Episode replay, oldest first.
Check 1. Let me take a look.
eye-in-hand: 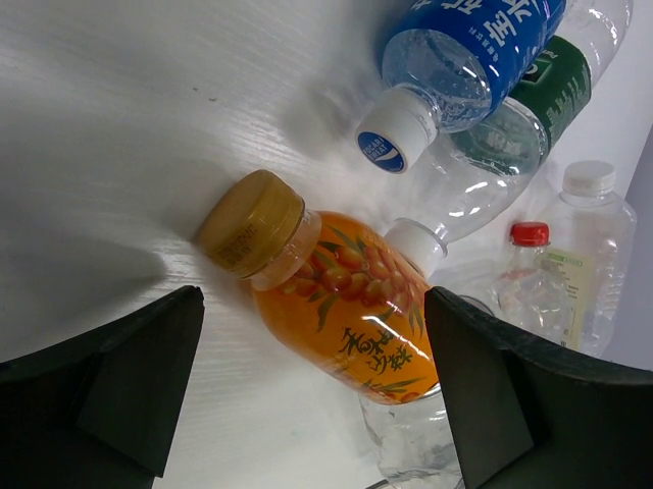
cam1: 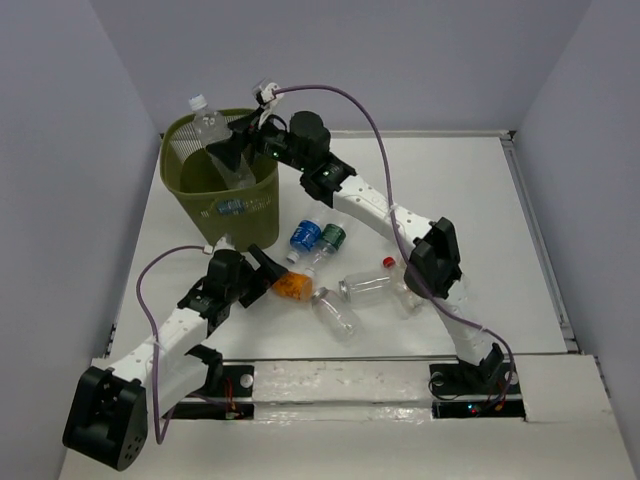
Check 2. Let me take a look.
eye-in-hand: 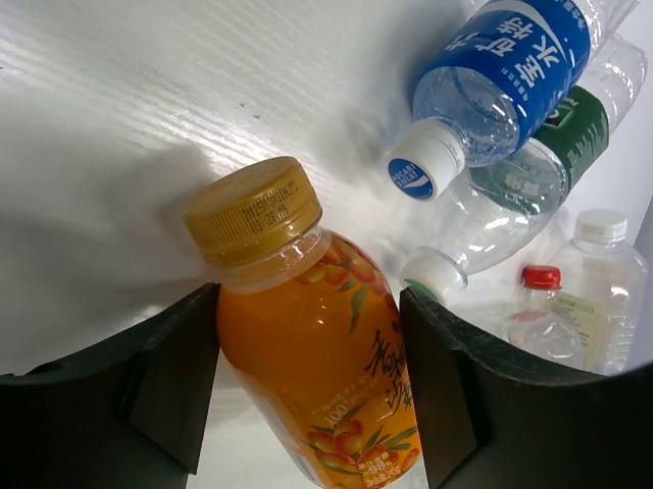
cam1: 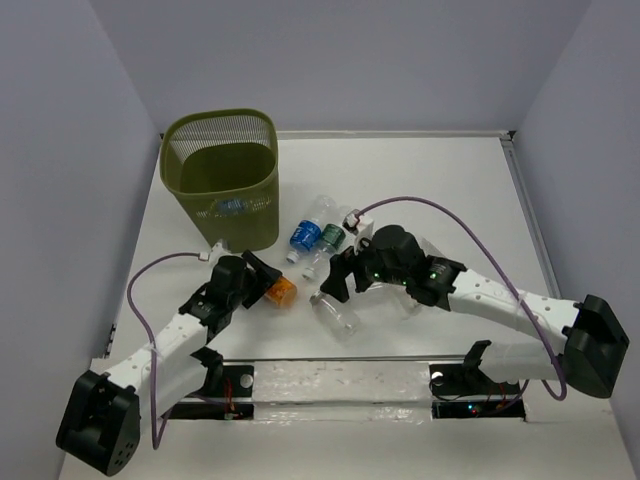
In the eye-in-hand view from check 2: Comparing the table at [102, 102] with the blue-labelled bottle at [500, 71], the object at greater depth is the blue-labelled bottle.
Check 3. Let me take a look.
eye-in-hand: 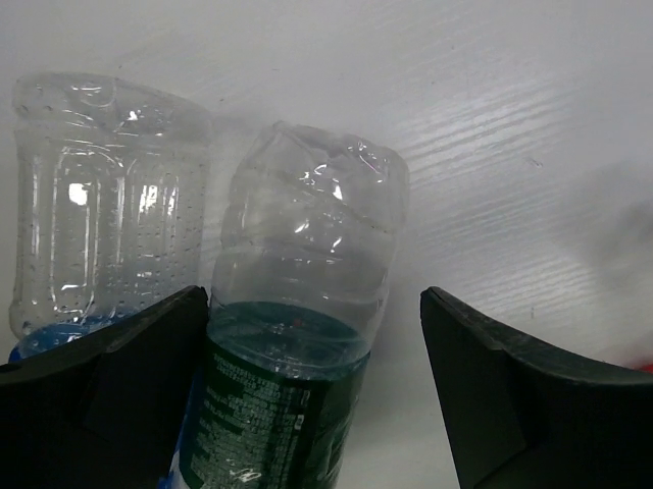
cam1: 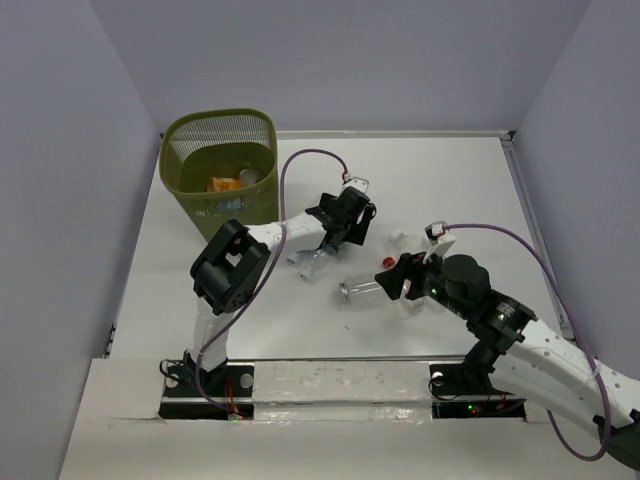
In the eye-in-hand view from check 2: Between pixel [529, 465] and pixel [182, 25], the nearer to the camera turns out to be pixel [529, 465].
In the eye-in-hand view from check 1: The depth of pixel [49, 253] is one hundred twenty-nine millimetres.
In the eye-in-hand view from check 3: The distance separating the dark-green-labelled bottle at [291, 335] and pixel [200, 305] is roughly forty-one millimetres.
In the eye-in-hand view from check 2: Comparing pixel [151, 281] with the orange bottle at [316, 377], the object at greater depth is pixel [151, 281].
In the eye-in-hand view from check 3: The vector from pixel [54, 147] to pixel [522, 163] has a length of two hundred four millimetres.
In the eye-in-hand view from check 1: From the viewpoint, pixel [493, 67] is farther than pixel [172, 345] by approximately forty-one millimetres.
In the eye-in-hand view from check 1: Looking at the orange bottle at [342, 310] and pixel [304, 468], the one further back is pixel [304, 468].
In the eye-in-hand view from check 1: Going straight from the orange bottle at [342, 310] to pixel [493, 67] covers one hundred seventeen millimetres.
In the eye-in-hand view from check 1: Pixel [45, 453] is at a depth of sixty-eight millimetres.
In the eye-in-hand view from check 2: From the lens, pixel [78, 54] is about one hundred sixteen millimetres away.
